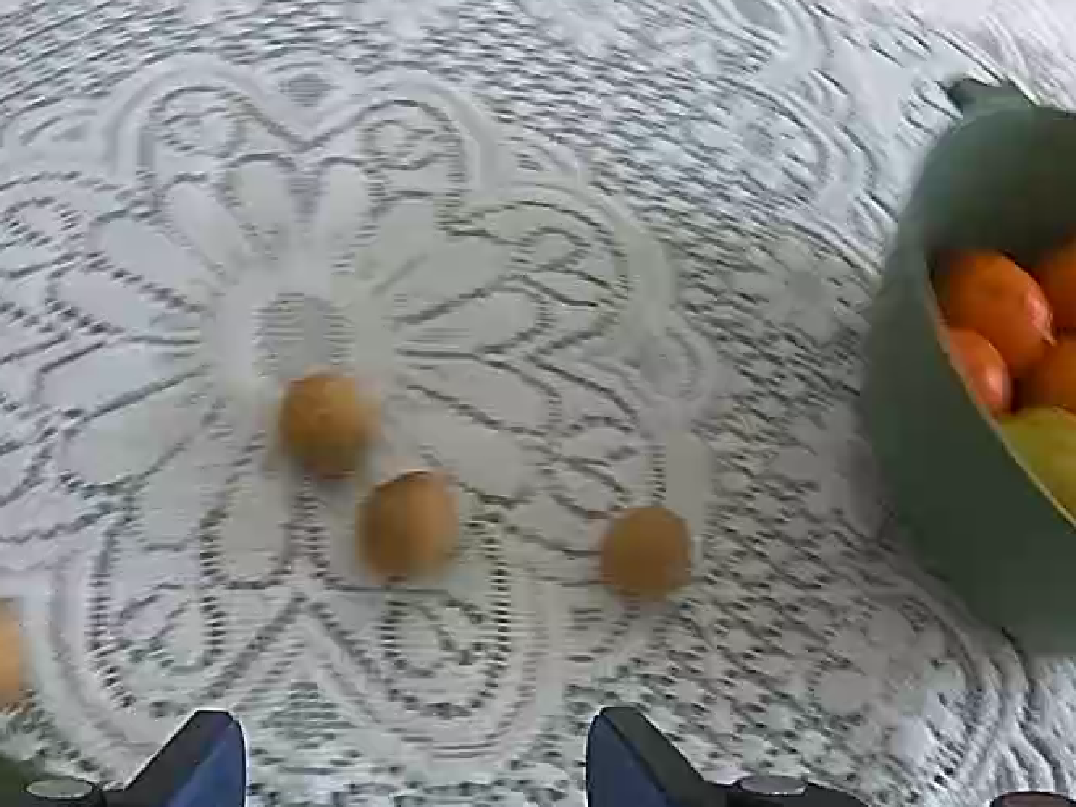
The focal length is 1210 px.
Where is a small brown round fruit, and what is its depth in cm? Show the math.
Pixel: (411, 518)
Opposite edges: (407, 473), (407, 576)
Apparent size = 576 - 473 = 103 px
Actual size ≈ 2.6 cm
Depth = focal length * actual size / apparent size = 1210 * 2.6 / 103 = 30.5 cm
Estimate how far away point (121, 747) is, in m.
0.283
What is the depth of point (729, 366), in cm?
37.8
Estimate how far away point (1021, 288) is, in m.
0.367
